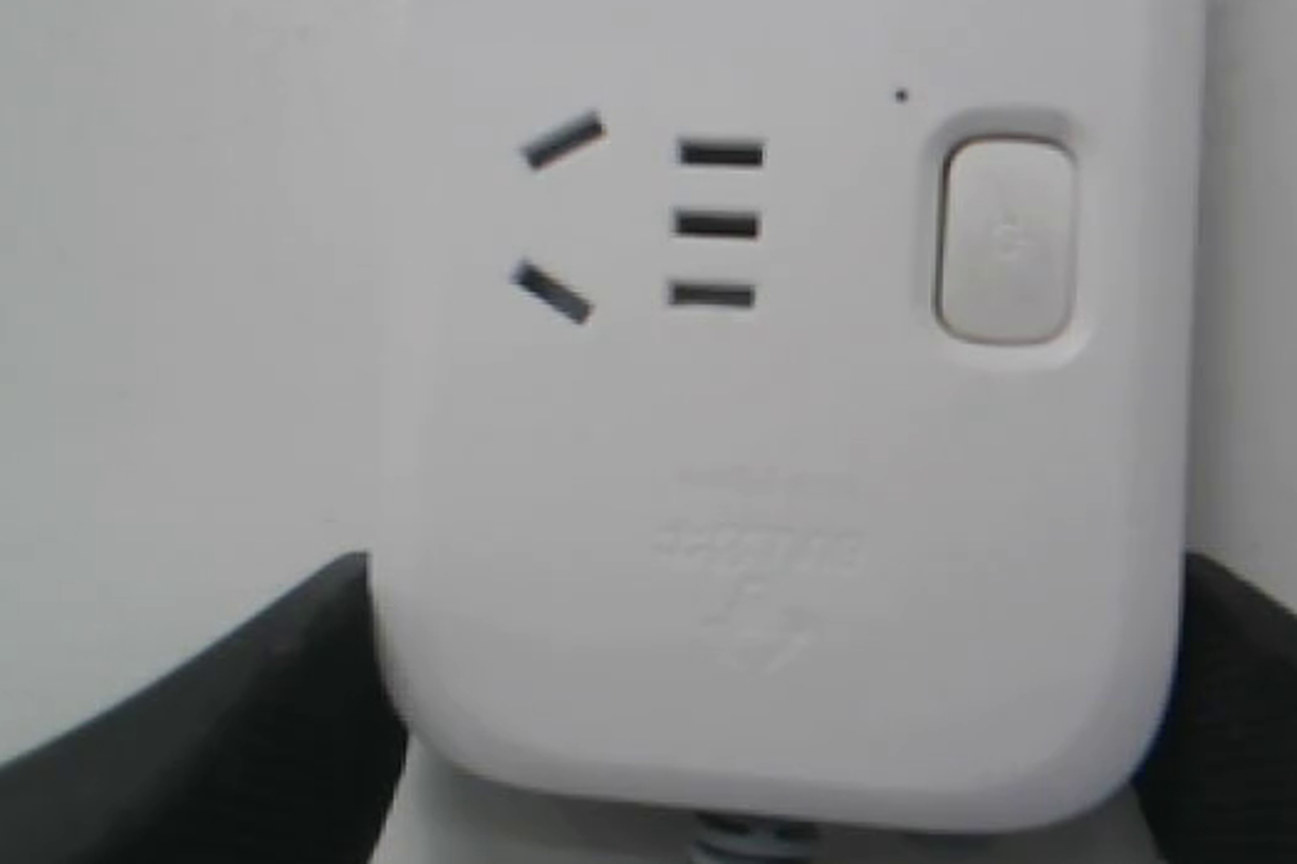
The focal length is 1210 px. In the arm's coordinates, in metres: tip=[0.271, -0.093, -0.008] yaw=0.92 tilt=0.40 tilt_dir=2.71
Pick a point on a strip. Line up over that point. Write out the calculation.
Strip: pixel (771, 449)
Going straight down, the gripper lands at: (782, 693)
Error right in the image ≈ 0.000 m
Error up in the image ≈ 0.025 m
Image right, in the arm's axes = (cos(yaw), sin(yaw)) = (cos(0.92), sin(0.92)) = (0.606, 0.796)
Image up, in the arm's axes = (-sin(yaw), cos(yaw)) = (-0.796, 0.606)
Move = error right * image right + error up * image up = 0.000 * (0.606, 0.796) + 0.025 * (-0.796, 0.606) = (-0.020, 0.015) m
Goal = tip + move = (0.271, -0.093) + (-0.020, 0.015) = (0.251, -0.078) m
Distance to move = sqrt((-0.020)^2 + 0.015^2) = 0.025 m
Lined up to begin with (within 0.02 m)? 0.025 >= 0.02, so no
